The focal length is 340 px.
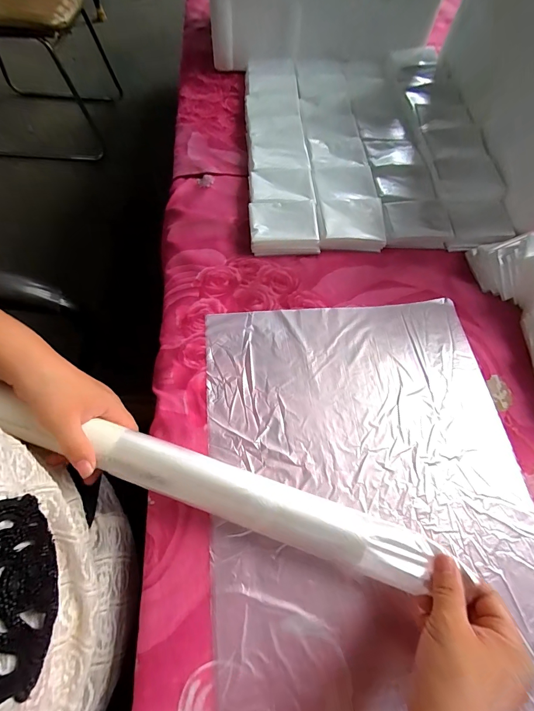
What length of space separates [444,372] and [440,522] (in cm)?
15.6

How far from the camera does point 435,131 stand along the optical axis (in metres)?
0.489

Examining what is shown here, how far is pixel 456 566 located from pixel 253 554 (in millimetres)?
160

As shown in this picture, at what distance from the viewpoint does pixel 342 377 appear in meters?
0.371

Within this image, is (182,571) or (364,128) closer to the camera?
(182,571)

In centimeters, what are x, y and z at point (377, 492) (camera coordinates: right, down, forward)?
(10.4, 12.9, 32.0)

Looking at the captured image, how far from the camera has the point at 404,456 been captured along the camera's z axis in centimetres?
33.6

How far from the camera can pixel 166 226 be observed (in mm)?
467

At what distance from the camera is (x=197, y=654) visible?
26.0cm

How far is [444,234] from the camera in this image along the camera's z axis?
0.445 m

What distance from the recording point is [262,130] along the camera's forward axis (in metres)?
0.514

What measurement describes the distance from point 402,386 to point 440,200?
0.890 ft

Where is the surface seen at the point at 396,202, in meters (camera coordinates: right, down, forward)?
(0.175, -0.206, 0.457)

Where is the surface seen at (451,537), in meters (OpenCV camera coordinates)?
(0.167, 0.165, 0.307)

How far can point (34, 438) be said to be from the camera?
296 mm

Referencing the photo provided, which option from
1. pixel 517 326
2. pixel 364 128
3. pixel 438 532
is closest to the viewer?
pixel 438 532

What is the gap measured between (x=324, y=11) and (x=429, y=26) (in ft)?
0.663

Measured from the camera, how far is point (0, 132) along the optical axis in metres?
1.225

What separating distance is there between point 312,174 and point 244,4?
27.1 centimetres

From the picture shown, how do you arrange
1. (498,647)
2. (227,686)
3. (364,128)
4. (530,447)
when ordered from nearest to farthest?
(498,647) → (227,686) → (530,447) → (364,128)

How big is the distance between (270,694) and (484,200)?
58.1 centimetres

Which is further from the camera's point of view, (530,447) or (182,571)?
(530,447)

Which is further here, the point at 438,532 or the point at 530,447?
the point at 530,447
